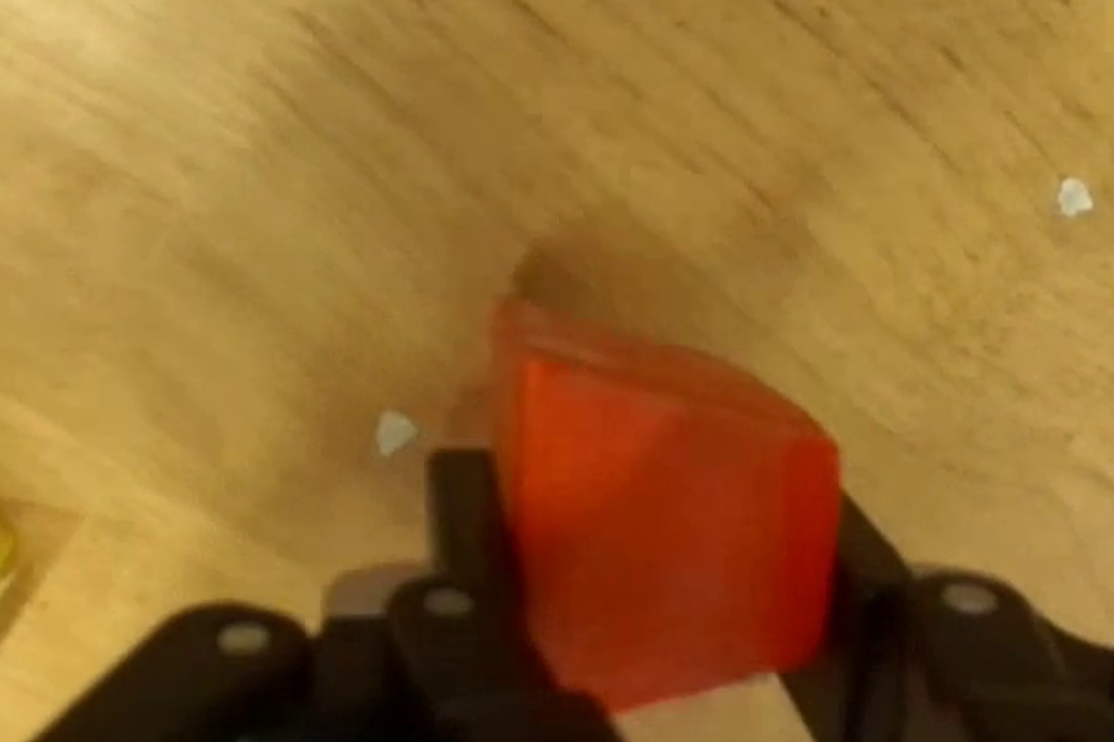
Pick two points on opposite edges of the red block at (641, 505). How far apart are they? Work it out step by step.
True span ≈ 3.5 cm
Opposite edges: (504, 505), (839, 505)
Span in the image = 839 − 504 = 335 px
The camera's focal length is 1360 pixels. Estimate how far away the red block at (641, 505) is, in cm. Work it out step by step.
Distance from the camera = focal length × true span ÷ span in the image = 1360 × 3.5 ÷ 335 = 14.2 cm
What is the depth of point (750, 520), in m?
0.141
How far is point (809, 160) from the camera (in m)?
0.184
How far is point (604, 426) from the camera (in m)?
0.138
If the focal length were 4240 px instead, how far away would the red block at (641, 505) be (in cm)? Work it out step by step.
Distance from the camera = focal length × true span ÷ span in the image = 4240 × 3.5 ÷ 335 = 44.3 cm
